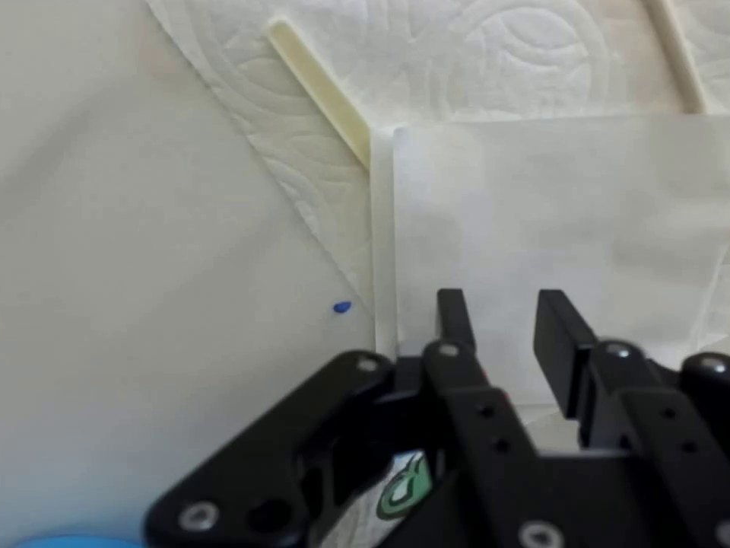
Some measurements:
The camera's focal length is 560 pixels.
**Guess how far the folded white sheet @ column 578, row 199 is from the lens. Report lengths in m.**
0.197 m

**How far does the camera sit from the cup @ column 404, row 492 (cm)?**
19.6 cm

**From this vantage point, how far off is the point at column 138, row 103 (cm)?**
18.1 cm

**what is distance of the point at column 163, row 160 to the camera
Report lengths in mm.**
190 mm

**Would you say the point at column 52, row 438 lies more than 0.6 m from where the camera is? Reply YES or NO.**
NO

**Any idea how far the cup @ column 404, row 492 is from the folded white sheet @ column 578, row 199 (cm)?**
12.1 cm

